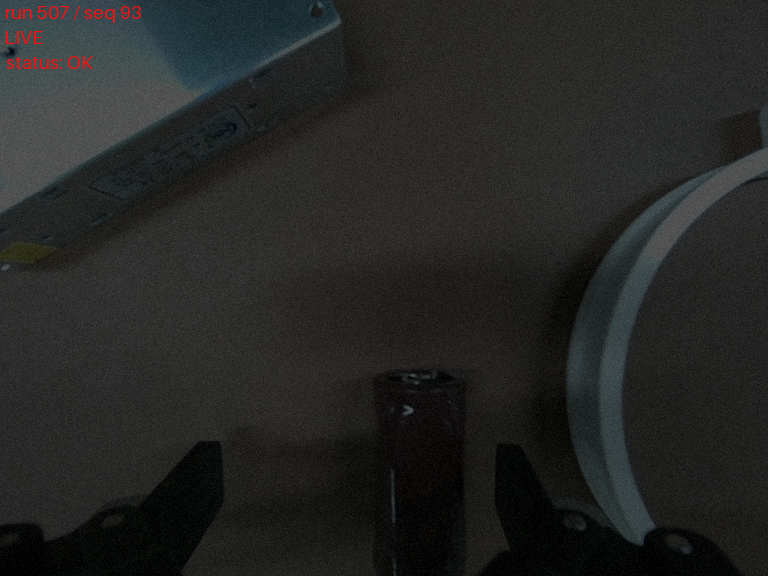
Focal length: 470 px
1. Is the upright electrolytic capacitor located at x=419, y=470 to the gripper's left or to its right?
Right.
